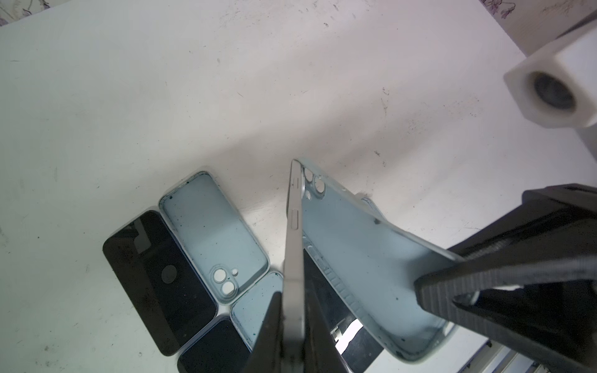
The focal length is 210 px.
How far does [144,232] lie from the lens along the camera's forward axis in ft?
0.84

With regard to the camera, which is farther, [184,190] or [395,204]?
[395,204]

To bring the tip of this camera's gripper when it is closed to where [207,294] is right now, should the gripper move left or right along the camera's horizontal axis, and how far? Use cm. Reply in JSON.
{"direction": "left", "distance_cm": 10.2}

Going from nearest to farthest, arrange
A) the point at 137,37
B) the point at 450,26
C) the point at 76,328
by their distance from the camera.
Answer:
the point at 76,328, the point at 137,37, the point at 450,26

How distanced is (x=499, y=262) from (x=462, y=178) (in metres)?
0.28

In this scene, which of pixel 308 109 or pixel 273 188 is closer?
pixel 273 188

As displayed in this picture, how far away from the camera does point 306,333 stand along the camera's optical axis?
7.1cm

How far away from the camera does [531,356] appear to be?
0.309 ft

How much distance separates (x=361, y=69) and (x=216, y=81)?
0.748ft

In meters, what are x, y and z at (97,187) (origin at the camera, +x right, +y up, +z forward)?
(-0.250, -0.004, 0.266)

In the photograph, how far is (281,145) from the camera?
0.30 metres

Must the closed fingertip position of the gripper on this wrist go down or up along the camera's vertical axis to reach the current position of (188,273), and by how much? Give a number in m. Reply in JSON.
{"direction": "down", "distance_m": 0.050}

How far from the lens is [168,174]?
0.28 meters

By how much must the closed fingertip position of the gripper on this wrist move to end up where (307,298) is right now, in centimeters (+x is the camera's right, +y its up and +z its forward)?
(0.6, 0.7, -0.8)

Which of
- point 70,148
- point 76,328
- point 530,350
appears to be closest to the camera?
point 530,350

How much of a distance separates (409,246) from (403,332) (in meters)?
0.06

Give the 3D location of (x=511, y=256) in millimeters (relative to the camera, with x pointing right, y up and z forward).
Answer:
(97, -30, 94)

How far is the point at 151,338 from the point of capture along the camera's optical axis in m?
0.24

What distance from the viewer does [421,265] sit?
4.51 inches

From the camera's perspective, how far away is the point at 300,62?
0.33 metres

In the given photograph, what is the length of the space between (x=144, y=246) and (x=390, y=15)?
50.9 centimetres

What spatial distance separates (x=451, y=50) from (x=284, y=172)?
0.36m

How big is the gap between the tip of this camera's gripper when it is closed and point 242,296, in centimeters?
18.7

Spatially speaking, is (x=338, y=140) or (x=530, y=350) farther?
(x=338, y=140)

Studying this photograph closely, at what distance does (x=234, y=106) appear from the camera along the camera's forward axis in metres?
0.31

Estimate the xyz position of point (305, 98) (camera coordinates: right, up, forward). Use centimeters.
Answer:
(1.7, 12.2, 32.0)

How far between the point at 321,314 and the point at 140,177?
293 millimetres
